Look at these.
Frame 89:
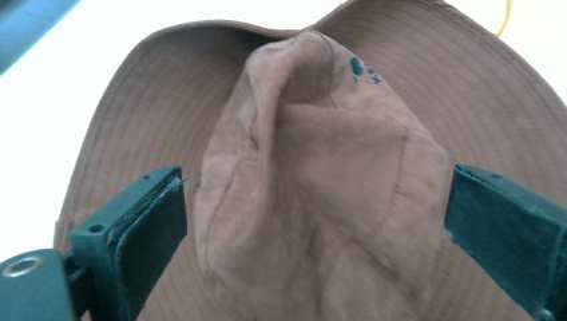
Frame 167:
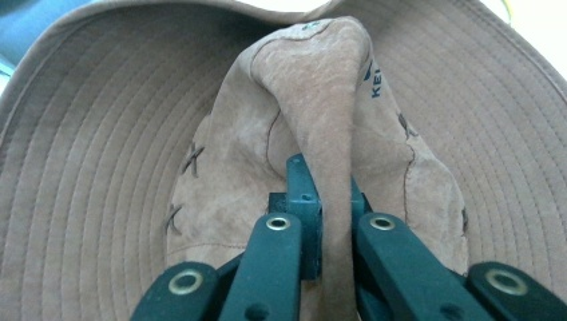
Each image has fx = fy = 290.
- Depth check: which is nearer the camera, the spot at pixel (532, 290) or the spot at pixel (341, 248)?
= spot at pixel (532, 290)
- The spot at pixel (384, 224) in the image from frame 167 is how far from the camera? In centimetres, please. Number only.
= 7.5
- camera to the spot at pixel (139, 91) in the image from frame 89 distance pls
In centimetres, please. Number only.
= 22.9
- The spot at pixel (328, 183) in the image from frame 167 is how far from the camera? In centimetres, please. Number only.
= 8.4
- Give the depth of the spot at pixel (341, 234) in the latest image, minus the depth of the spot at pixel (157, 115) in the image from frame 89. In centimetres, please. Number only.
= -15.5
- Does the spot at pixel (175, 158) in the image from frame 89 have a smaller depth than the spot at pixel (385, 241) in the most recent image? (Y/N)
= N
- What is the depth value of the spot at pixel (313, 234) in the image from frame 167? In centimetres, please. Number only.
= 8.2
